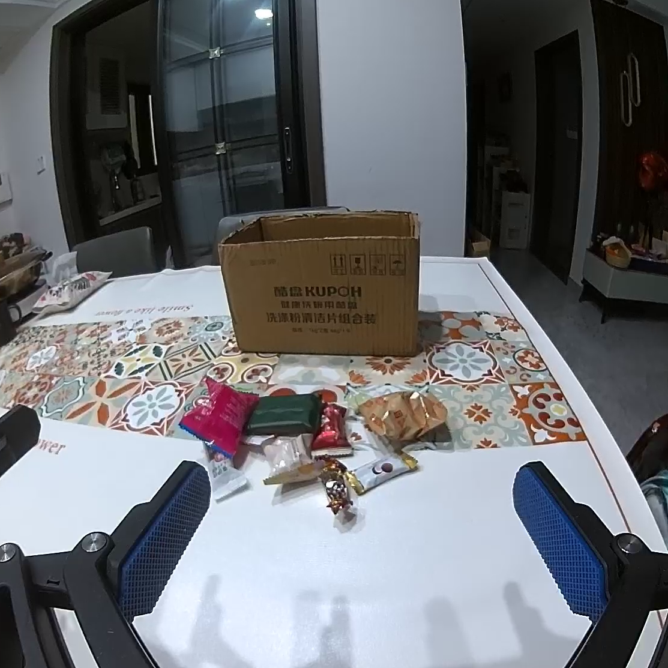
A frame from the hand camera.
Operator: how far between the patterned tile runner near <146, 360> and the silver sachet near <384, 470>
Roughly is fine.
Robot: 39 centimeters
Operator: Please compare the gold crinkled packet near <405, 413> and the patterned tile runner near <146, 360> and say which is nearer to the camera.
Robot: The gold crinkled packet
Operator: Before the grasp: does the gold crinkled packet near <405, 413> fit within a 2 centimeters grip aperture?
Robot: No
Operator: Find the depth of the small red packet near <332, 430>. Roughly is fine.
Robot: 32 centimeters
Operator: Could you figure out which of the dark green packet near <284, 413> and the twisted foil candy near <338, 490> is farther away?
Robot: The dark green packet
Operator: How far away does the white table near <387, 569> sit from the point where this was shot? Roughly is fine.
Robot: 23 centimeters
